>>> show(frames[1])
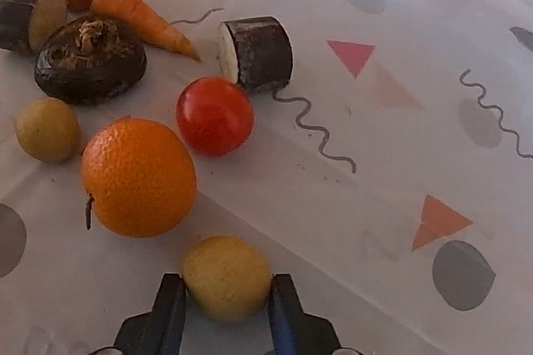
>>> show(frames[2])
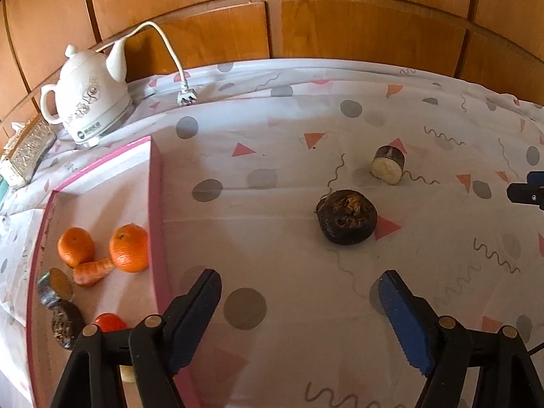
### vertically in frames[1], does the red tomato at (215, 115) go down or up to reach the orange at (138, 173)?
Down

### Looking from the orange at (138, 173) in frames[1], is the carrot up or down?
Up

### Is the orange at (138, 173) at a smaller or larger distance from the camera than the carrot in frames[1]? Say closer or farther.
Closer

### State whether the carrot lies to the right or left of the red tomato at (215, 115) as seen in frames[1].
Left

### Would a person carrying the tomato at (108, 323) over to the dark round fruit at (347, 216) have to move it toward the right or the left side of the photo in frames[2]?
Right

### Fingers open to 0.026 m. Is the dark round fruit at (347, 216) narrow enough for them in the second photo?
No

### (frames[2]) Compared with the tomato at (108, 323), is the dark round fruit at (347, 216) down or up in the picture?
Up

